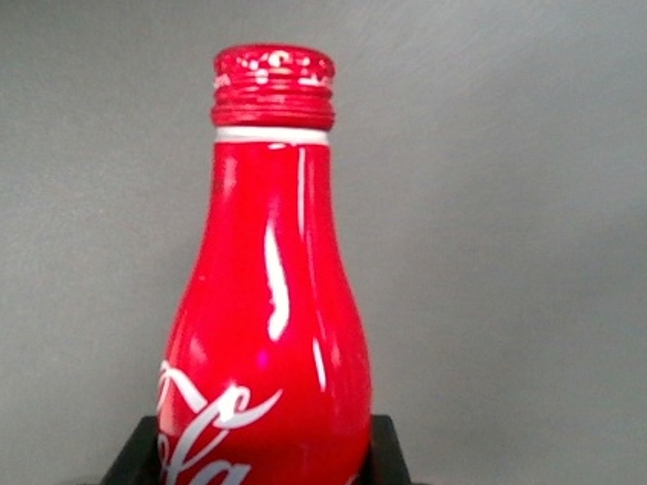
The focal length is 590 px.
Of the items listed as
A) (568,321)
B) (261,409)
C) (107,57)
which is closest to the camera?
(261,409)

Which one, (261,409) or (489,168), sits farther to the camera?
(489,168)

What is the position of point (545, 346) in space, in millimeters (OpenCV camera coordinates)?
(111, 53, 300)

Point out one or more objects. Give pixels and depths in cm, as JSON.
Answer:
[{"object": "coke bottle", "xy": [264, 382], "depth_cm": 11.3}]

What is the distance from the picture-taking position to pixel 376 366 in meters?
0.297

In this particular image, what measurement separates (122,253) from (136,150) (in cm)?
5.1

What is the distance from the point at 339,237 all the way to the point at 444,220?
5.2 centimetres

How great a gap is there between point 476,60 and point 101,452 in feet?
0.887

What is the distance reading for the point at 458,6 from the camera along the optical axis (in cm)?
28.3

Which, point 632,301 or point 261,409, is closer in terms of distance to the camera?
point 261,409

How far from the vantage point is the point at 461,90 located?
0.939 feet

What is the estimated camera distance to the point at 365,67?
0.929ft

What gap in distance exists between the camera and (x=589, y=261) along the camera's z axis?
29.7 cm

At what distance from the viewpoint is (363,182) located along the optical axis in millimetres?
288

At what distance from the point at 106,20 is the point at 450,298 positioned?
0.215 metres

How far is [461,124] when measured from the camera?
288 millimetres

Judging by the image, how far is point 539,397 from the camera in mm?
302

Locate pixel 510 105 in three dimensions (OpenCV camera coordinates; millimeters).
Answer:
(90, -66, 288)
